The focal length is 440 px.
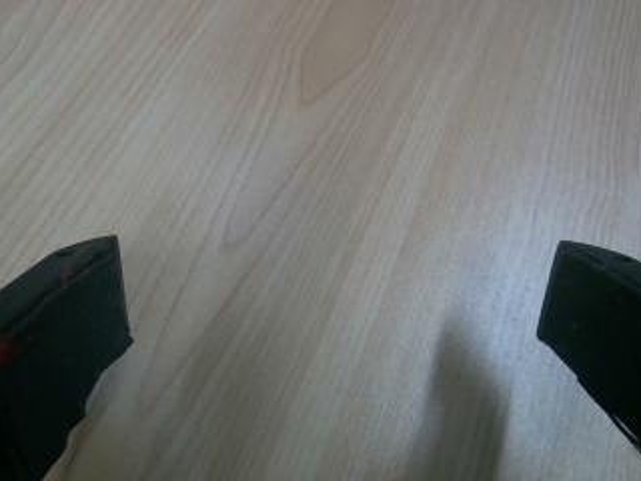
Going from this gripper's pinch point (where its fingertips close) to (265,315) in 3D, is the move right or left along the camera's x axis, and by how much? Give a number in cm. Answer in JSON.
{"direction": "left", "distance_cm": 1.8}

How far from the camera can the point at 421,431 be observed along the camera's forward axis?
0.351 ft

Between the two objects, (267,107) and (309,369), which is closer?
(309,369)

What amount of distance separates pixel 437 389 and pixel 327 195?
0.205 ft

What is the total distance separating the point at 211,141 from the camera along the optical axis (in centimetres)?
14.2

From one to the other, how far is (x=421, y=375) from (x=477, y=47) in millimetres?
120

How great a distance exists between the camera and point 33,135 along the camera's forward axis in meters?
0.143

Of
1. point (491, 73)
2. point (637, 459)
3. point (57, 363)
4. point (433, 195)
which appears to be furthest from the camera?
point (491, 73)

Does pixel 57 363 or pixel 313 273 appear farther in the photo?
pixel 313 273

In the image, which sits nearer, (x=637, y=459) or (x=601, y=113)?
(x=637, y=459)

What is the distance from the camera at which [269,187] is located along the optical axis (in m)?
0.135

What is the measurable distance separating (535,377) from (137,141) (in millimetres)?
138

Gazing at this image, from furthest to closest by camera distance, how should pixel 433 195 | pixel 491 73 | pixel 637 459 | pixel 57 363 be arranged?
pixel 491 73 → pixel 433 195 → pixel 637 459 → pixel 57 363

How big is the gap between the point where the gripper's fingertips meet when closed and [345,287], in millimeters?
12

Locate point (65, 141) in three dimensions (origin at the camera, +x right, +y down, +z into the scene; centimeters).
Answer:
(-8.8, -3.4, 14.2)

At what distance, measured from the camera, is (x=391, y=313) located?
0.119 metres

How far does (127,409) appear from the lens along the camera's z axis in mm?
107

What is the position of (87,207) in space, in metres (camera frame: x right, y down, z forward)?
(-0.074, -0.010, 0.132)

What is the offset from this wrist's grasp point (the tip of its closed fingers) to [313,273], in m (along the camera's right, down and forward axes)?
(-0.005, 0.003, 0.011)

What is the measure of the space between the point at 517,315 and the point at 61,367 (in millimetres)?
108

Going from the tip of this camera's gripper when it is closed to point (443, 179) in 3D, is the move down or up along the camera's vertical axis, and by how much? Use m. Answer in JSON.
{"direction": "up", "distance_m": 0.025}

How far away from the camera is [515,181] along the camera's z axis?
0.137 metres

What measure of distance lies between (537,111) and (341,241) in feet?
0.268

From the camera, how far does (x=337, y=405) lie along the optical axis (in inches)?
4.29

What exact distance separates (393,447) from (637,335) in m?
0.059

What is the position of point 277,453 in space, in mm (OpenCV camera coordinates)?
(-11, 52, 104)

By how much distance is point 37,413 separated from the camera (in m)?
0.060
